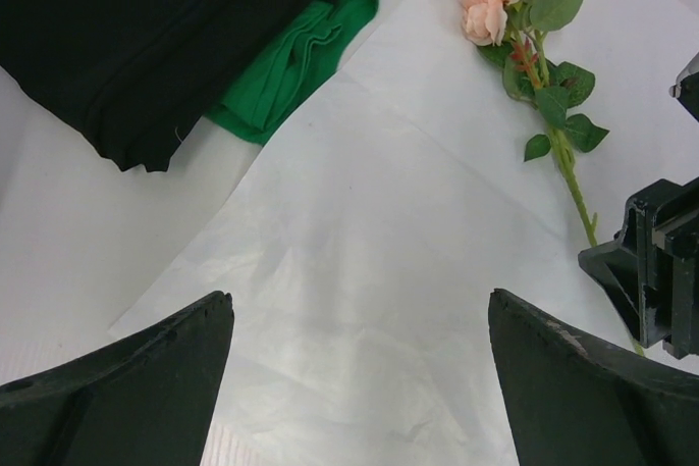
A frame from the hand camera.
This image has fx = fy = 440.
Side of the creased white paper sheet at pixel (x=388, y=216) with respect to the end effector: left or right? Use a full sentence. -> Relative to the end effector, the creased white paper sheet at pixel (x=388, y=216) falls on the right.
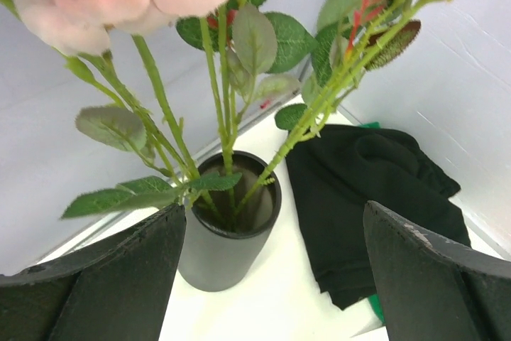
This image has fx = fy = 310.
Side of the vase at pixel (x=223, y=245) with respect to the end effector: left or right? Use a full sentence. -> Relative to the end effector, the vase at pixel (x=223, y=245) falls on the left.
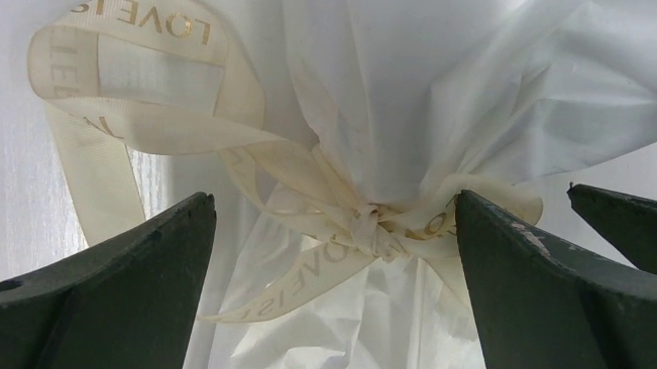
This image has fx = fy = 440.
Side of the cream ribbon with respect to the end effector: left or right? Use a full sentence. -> Relative to the end effector, the cream ribbon falls on the left.
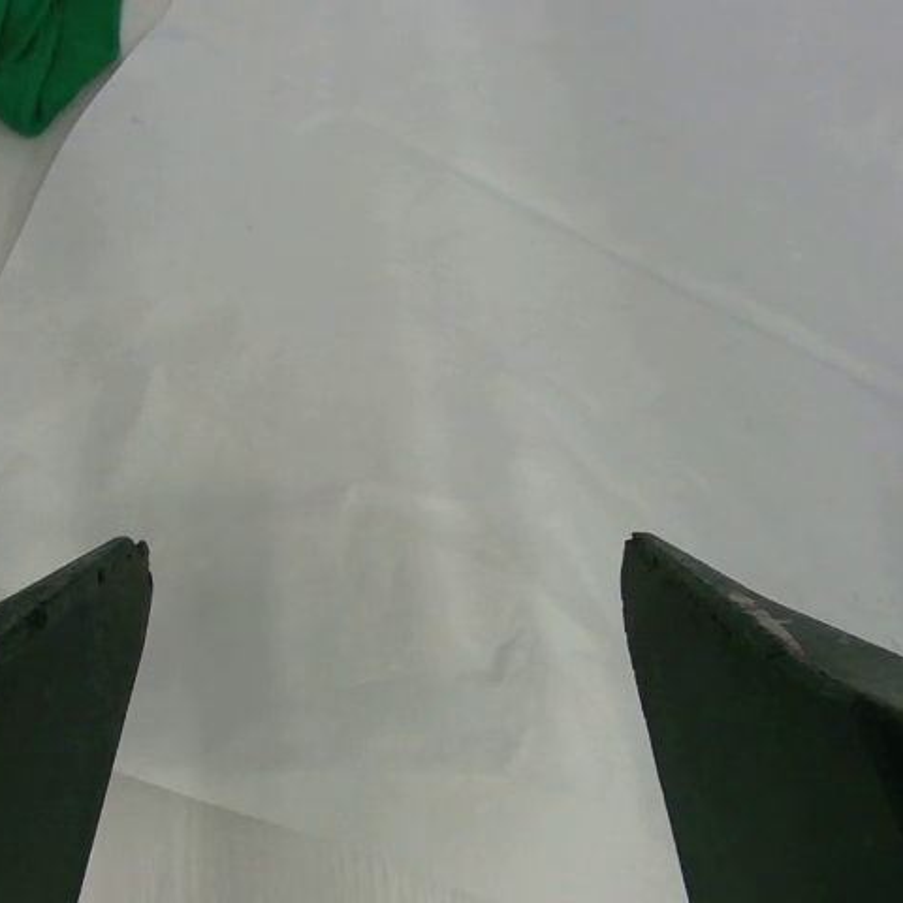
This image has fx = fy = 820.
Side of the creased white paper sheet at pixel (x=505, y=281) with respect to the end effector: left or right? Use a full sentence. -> Relative to the end effector, the creased white paper sheet at pixel (x=505, y=281) falls on the right.
